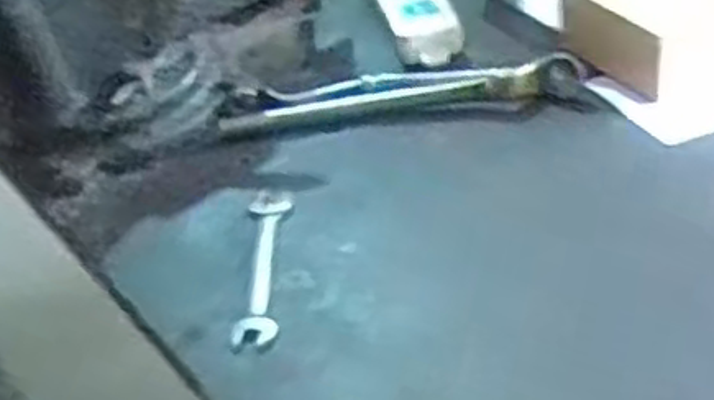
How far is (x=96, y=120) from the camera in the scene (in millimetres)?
827

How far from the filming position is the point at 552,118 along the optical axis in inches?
31.06

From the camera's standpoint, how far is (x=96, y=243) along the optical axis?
0.795m

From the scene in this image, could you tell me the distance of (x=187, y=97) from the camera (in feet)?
2.829

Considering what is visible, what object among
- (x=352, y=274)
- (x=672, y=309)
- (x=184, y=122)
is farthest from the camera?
(x=184, y=122)

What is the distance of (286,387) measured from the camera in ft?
2.032

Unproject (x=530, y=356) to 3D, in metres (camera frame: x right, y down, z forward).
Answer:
(0.099, 0.089, 0.591)

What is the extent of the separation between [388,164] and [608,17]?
0.678 ft

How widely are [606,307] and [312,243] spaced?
219 millimetres

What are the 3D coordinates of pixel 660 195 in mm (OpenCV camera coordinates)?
(204, -3, 687)

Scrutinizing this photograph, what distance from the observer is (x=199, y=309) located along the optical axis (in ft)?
2.319

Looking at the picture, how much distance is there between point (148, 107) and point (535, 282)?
36.1 cm

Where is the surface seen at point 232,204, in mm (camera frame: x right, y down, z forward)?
(-87, 3, 783)

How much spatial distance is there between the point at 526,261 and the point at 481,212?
0.219 feet

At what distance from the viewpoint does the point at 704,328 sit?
0.603 metres

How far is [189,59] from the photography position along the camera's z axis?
0.873 meters

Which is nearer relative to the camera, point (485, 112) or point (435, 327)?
point (435, 327)

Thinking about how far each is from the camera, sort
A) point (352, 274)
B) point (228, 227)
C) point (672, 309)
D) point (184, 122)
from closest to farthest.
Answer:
1. point (672, 309)
2. point (352, 274)
3. point (228, 227)
4. point (184, 122)

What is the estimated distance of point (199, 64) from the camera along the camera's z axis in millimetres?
872

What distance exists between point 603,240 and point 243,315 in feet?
0.763

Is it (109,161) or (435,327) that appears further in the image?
(109,161)

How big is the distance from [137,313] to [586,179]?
31.5cm

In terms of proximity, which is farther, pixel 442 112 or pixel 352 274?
pixel 442 112
